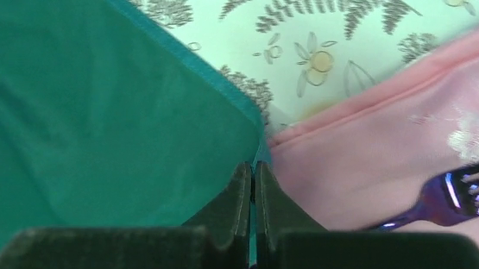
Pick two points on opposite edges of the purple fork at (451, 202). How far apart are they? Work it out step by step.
Actual size: about 2.3 cm
Endpoints: (443, 173), (457, 222)
Apparent size = sqrt((457 - 443)^2 + (222 - 173)^2) = 51 px
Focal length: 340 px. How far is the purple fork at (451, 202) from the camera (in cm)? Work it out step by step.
Distance = focal length * actual size / apparent size = 340 * 2.3 / 51 = 15.3 cm
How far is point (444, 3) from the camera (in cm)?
15.7
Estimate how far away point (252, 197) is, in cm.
10.5
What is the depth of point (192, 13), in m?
0.185
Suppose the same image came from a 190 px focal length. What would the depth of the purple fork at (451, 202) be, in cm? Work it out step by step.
Distance = focal length * actual size / apparent size = 190 * 2.3 / 51 = 8.6 cm
